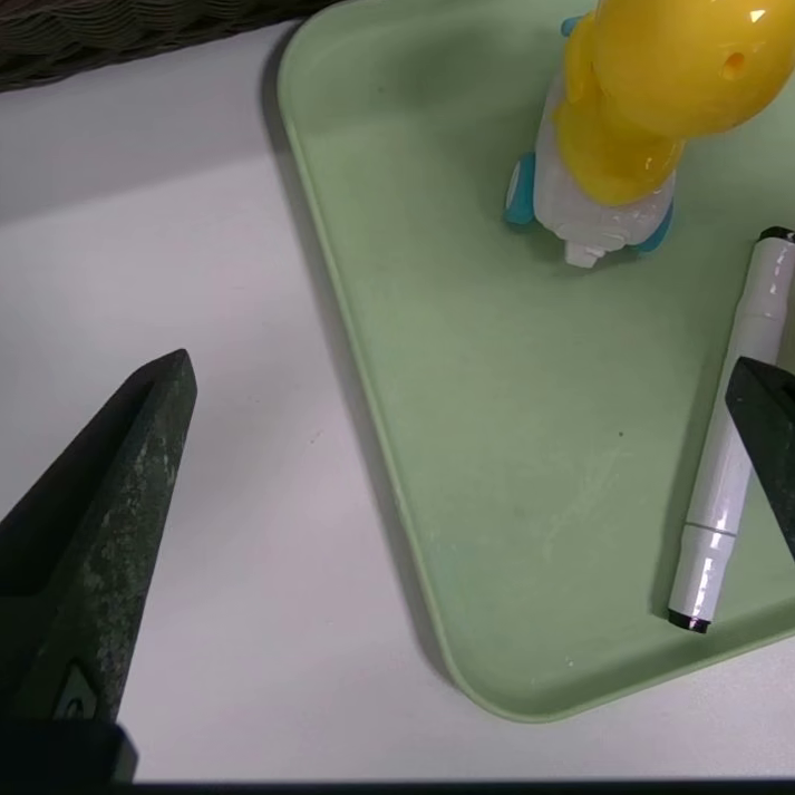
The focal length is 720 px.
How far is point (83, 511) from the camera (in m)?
0.086
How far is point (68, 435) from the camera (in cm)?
25.8
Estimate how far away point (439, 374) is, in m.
0.268
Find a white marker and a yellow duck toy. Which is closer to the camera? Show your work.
White marker: at (724, 469), depth ~ 25.8 cm
Yellow duck toy: at (679, 57), depth ~ 17.3 cm
Compare the depths: 17.3 < 25.8
Closer: yellow duck toy
